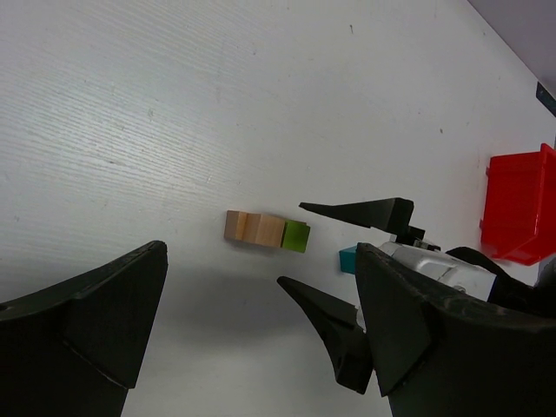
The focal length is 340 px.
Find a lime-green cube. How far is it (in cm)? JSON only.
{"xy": [296, 230], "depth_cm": 30.0}
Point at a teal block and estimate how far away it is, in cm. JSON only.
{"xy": [346, 254], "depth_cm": 38.5}
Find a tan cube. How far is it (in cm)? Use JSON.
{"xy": [263, 228], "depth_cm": 28.4}
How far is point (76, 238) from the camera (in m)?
0.254
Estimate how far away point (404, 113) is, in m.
0.446
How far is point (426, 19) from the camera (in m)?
0.465
